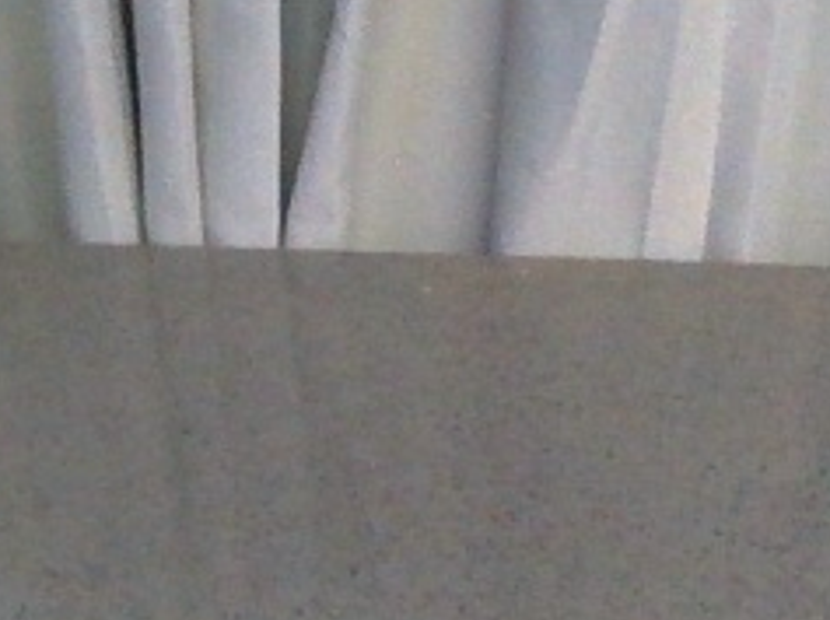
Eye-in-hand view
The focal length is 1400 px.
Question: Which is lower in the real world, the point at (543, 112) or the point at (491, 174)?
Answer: the point at (491, 174)

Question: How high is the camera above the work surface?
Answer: 30.1 cm

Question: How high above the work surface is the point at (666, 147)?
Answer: 6.3 cm

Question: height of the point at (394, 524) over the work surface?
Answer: 0.0 cm

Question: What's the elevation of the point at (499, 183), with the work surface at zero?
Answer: 3.8 cm

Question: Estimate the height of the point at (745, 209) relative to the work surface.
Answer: 2.7 cm

